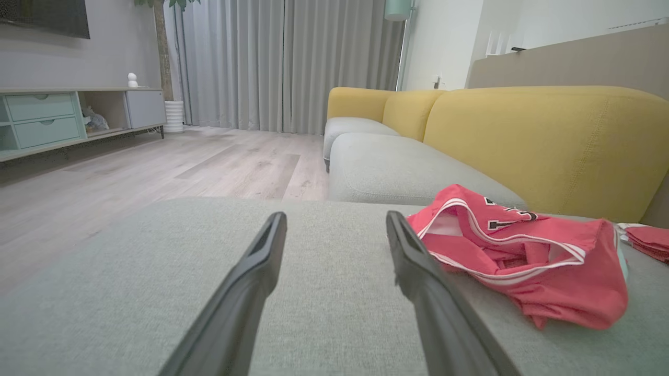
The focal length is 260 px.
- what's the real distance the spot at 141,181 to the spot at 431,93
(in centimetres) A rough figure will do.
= 195
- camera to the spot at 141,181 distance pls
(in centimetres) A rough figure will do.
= 152
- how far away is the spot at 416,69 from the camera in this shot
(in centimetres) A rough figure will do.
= 277
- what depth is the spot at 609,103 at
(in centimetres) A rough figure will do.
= 62
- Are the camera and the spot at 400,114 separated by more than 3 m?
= no
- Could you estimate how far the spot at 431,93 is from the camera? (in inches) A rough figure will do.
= 69
